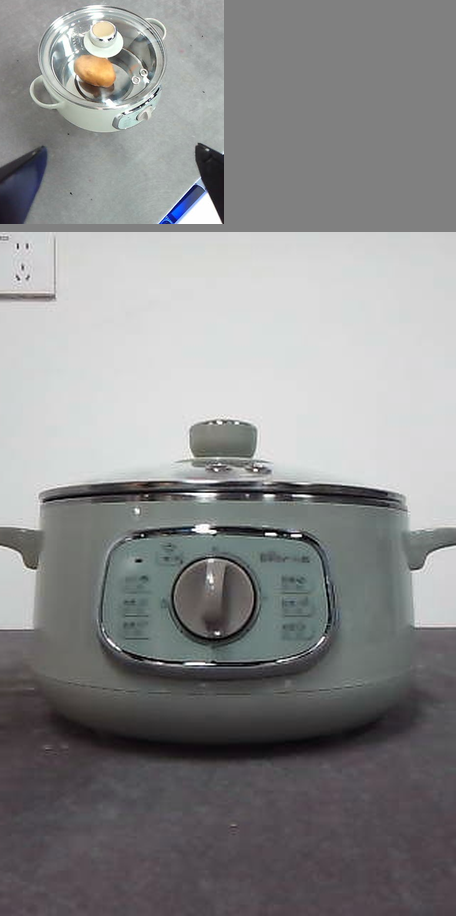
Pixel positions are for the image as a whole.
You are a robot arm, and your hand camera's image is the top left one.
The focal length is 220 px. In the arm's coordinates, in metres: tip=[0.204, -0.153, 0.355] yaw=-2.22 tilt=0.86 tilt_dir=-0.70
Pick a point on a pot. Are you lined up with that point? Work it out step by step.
Pot: at (103, 107)
Where the gripper would land if lowered straight down: (112, 205)
Error right in the image ≈ -0.019 m
Error up in the image ≈ 0.139 m
Image right, in the arm's axes = (cos(yaw), sin(yaw)) = (cos(-2.22), sin(-2.22)) = (-0.605, -0.797)
Image up, in the arm's axes = (-sin(yaw), cos(yaw)) = (0.797, -0.605)
Move = error right × image right + error up × image up = -0.019 × (-0.605, -0.797) + 0.139 × (0.797, -0.605) = (0.122, -0.069) m
New position = tip + move = (0.204, -0.153) + (0.122, -0.069) = (0.326, -0.222) m
Distance to move = √(0.122² + (-0.069)²) = 0.140 m
Lined up (within 0.02 m)? 0.140 ≥ 0.02, so no
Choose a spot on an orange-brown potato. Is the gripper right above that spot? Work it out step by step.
Orange-brown potato: at (94, 70)
Where the gripper would land if lowered straight down: (112, 205)
Error right in the image ≈ -0.041 m
Error up in the image ≈ 0.238 m
Image right, in the arm's axes = (cos(yaw), sin(yaw)) = (cos(-2.22), sin(-2.22)) = (-0.605, -0.797)
Image up, in the arm's axes = (-sin(yaw), cos(yaw)) = (0.797, -0.605)
Move = error right × image right + error up × image up = -0.041 × (-0.605, -0.797) + 0.238 × (0.797, -0.605) = (0.214, -0.111) m
New position = tip + move = (0.204, -0.153) + (0.214, -0.111) = (0.418, -0.264) m
Distance to move = √(0.214² + (-0.111)²) = 0.241 m
Lined up (within 0.02 m)? 0.241 ≥ 0.02, so no
